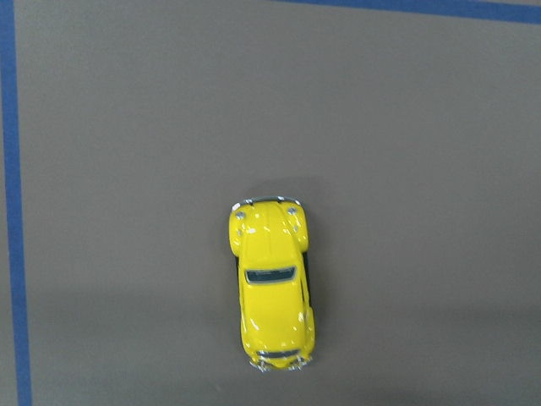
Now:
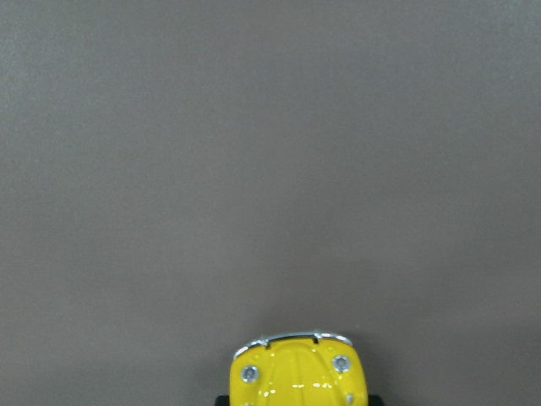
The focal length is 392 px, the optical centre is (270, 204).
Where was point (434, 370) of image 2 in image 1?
[384, 291]
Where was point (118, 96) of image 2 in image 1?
[203, 83]
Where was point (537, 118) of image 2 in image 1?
[481, 137]
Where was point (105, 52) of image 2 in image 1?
[197, 50]
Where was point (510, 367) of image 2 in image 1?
[432, 295]
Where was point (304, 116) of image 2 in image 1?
[326, 114]
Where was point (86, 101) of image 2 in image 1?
[180, 83]
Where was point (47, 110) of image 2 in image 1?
[153, 86]
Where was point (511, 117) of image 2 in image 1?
[465, 134]
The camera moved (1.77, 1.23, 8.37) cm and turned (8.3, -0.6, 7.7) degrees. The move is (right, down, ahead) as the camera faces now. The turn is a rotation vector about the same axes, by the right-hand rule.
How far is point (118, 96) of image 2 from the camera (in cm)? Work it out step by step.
In image 1: (203, 83)
Lens distortion: small
With the camera's turn undone = (203, 83) rotated by (-8.3, 0.6, -7.7) degrees = (198, 152)
Parallax in x = 198 - 118 = 80 px
Pixels from centre = 198 - 270 = -72 px
Depth = (focal length × move right - pixels from centre × move ahead) / parallax = (392 × 1.77 - (-72) × 8.37) / 80 = (693.84 - (-602.64)) / 80 = 1296.48 / 80 = 16.2 cm
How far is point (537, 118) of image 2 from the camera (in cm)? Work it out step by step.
In image 1: (481, 137)
Lens distortion: small
With the camera's turn undone = (481, 137) rotated by (-8.3, 0.6, -7.7) degrees = (475, 167)
Parallax in x = 475 - 537 = -62 px
Pixels from centre = 475 - 270 = 205 px
Depth = (focal length × move right - pixels from centre × move ahead) / parallax = (392 × 1.77 - 205 × 8.37) / (-62) = (693.84 - 1715.85) / (-62) = -1022.01 / (-62) = 16.5 cm
